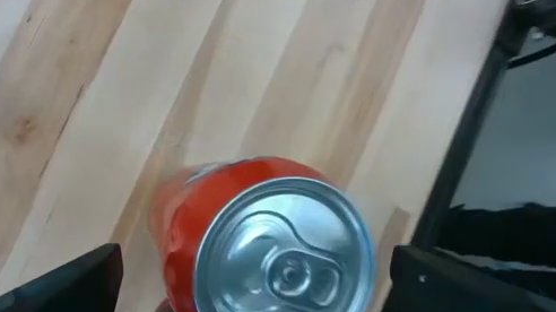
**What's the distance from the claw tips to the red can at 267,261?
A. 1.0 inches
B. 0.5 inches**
B

